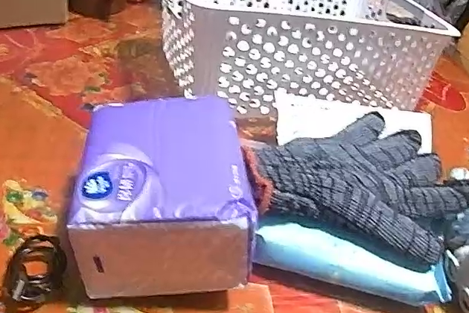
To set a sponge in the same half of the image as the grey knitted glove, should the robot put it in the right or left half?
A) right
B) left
A)
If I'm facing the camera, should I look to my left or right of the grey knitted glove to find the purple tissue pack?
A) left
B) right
B)
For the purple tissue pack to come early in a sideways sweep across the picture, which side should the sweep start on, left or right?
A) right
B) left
B)
